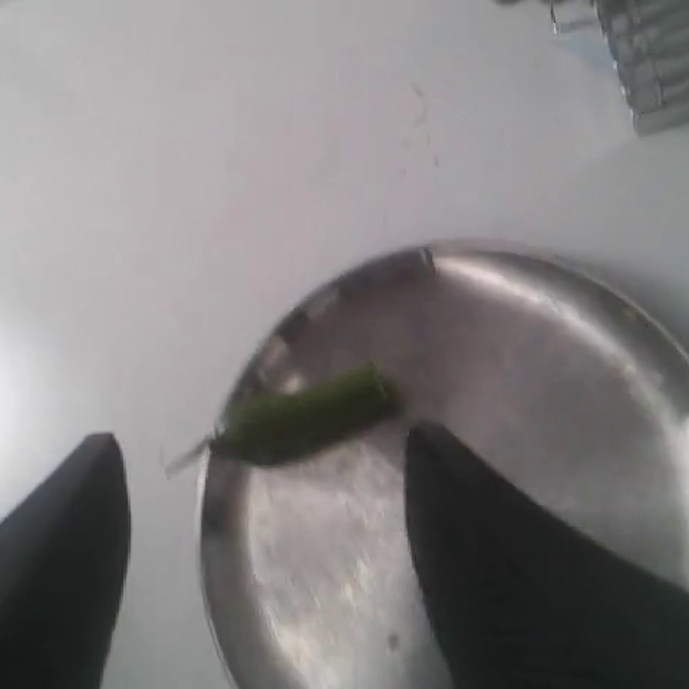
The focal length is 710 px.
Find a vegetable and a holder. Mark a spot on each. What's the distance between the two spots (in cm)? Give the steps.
Vegetable: pixel (306, 414), depth ≈ 38.2 cm
Holder: pixel (650, 58), depth ≈ 38.1 cm
Gap in the image plane ≈ 26.4 cm
Depth gap = 38.2 − 38.1 = 0.1 cm
Distance = √(gap in the image plane² + depth gap²) = √(26.4² + 0.1²) = 26.4 cm
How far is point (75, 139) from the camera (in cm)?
67.4
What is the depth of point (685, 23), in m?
0.378
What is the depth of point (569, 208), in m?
0.374
